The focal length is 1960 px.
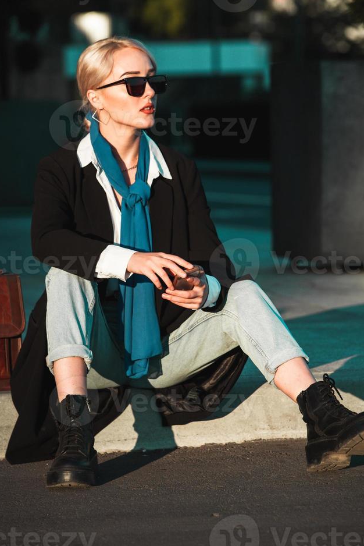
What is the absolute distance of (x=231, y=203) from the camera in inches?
1225

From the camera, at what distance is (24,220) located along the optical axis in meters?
23.2

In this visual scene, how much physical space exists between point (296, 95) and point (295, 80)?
12 centimetres

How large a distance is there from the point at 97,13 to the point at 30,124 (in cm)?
562

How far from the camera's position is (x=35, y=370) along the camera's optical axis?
23.8 ft

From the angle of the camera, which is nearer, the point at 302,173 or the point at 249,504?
the point at 249,504

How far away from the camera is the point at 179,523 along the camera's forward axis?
6379mm

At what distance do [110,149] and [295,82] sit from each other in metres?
7.82

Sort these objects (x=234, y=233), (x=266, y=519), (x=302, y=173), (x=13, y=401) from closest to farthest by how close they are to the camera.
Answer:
(x=266, y=519) → (x=13, y=401) → (x=302, y=173) → (x=234, y=233)

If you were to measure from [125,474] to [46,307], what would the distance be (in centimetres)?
73

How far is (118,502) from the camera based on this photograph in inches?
266

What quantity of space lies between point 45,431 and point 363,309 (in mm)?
5034

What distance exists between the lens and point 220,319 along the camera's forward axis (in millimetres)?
7316

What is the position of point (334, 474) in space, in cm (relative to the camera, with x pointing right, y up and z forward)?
(56, -74, 722)

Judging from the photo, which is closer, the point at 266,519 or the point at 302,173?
the point at 266,519

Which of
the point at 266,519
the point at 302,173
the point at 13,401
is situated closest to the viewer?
the point at 266,519

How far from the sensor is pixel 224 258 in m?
7.76

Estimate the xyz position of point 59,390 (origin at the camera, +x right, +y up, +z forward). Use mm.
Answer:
(-430, -414, 6899)

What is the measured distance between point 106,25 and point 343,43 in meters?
13.2

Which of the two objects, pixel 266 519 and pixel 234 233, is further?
pixel 234 233

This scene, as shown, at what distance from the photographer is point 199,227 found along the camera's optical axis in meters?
7.86

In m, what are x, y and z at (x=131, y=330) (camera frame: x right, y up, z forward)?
(-0.19, -0.21, 7.36)

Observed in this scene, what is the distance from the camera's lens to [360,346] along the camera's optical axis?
9812 millimetres
